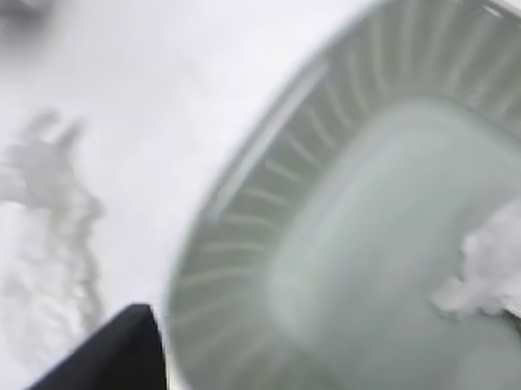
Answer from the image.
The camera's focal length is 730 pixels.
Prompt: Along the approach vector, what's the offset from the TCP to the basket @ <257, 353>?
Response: 128 millimetres from the fingertips.

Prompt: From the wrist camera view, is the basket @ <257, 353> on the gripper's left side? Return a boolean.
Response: True

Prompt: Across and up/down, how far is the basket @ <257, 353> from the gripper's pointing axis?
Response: It's 35 millimetres left and 90 millimetres down in the gripper's frame.

